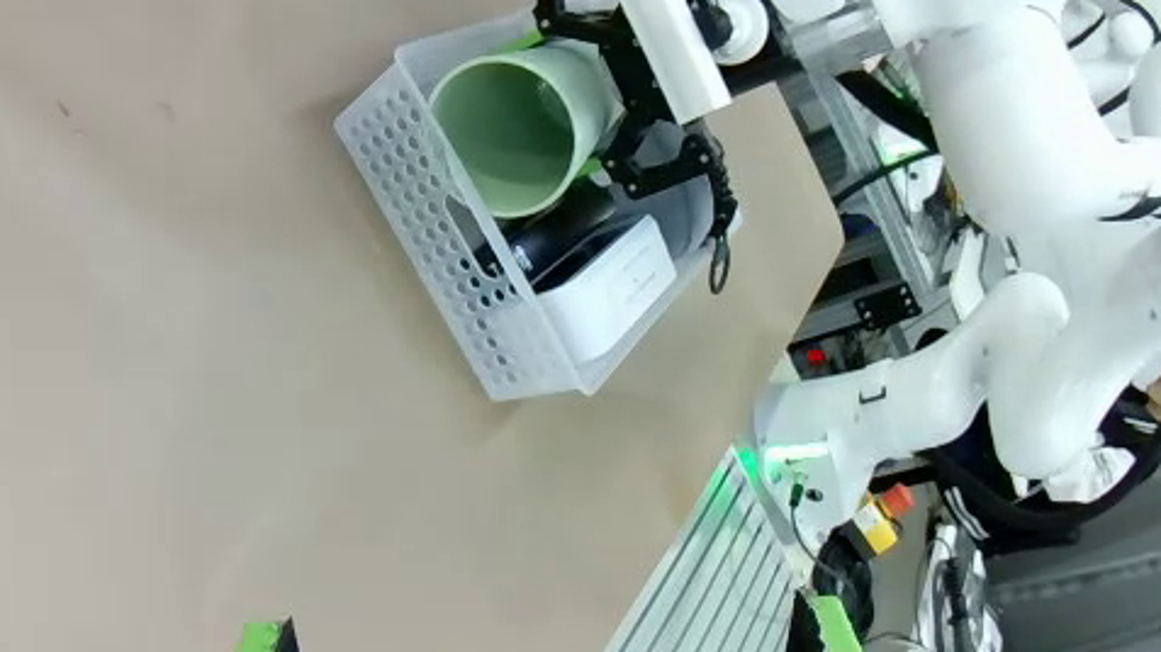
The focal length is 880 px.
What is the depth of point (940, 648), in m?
1.095
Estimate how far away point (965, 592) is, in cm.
115.7
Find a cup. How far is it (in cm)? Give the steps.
Location: (522, 117)
Edge pixels: (498, 55), (570, 182)
Apparent size = sqrt((570 - 498)^2 + (182 - 55)^2) = 146 px
Actual size ≈ 8.1 cm
Depth = focal length * actual size / apparent size = 880 * 8.1 / 146 = 48.8 cm
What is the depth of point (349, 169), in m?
0.497
